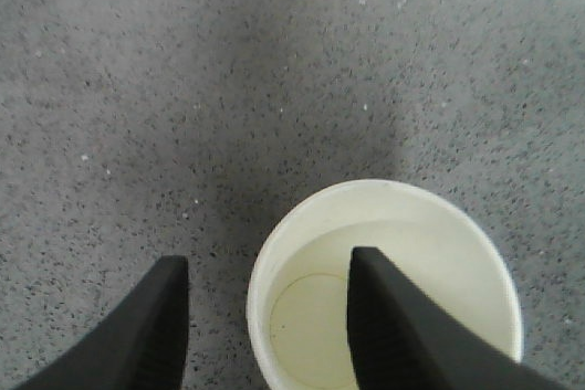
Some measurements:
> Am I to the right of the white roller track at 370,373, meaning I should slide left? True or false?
There isn't a white roller track in this view.
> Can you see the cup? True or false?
true
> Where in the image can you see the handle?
I don't see any handle in this image.
